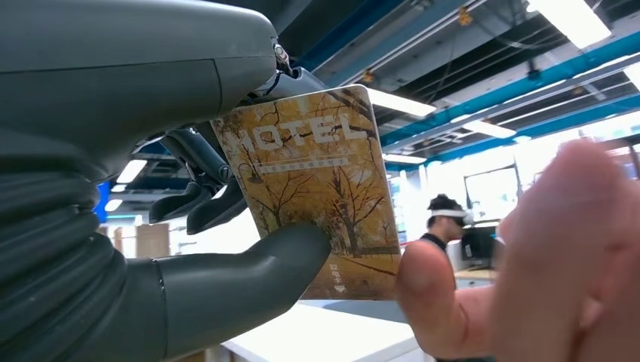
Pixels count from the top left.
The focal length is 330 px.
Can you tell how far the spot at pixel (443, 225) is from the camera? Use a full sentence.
The spot at pixel (443, 225) lies at roughly 193 centimeters from the camera.

